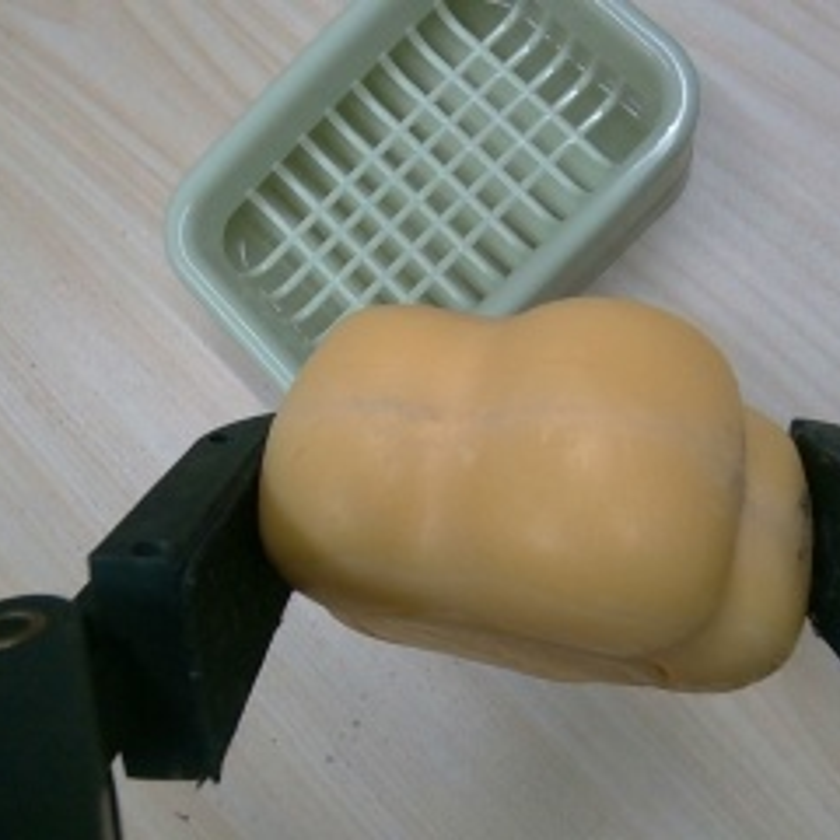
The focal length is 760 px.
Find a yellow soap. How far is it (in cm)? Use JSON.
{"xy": [537, 491], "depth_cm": 7.0}
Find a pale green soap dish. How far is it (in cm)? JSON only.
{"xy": [453, 159], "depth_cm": 19.6}
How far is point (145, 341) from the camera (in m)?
0.224
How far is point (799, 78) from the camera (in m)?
0.197
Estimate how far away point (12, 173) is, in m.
0.238
